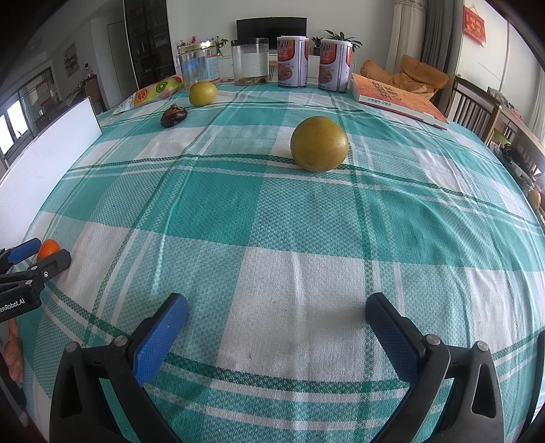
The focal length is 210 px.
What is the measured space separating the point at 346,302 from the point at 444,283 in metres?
0.079

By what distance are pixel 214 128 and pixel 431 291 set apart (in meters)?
0.280

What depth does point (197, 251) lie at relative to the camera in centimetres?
12.9

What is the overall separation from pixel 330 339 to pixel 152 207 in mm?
163

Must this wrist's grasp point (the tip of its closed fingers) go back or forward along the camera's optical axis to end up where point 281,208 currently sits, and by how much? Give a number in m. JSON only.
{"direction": "forward", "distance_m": 0.022}

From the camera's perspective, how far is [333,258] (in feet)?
0.412

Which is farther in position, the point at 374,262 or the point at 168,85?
the point at 168,85

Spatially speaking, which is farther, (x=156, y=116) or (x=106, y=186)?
(x=156, y=116)

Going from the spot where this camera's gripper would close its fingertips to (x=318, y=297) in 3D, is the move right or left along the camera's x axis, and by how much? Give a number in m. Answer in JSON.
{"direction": "right", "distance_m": 0.023}

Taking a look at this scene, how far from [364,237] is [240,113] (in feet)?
0.804

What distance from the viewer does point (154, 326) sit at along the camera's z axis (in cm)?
7.1

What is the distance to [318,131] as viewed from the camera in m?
0.145

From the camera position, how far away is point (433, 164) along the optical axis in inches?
7.64

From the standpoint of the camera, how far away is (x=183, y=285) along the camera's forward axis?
115 mm

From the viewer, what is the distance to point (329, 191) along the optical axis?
0.162m

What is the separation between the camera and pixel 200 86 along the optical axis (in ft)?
0.874

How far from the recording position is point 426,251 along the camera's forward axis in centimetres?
12.6

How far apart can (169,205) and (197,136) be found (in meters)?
0.118

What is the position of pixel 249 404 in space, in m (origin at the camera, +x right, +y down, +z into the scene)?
(-0.013, 0.083, 0.077)

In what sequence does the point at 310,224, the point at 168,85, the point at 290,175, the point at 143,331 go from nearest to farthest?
the point at 143,331 → the point at 310,224 → the point at 290,175 → the point at 168,85

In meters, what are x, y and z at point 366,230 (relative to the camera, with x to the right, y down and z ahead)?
(0.064, -0.003, 0.138)

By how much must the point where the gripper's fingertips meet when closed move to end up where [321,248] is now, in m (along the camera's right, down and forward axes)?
(0.028, -0.027, 0.001)

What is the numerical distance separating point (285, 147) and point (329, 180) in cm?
6.4

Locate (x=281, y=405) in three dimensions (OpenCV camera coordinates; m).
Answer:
(0.003, 0.082, 0.077)

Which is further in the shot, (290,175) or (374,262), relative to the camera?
(290,175)

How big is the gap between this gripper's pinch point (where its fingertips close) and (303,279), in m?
0.021

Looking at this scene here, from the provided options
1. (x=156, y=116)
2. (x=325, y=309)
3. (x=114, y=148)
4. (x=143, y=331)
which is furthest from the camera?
(x=156, y=116)
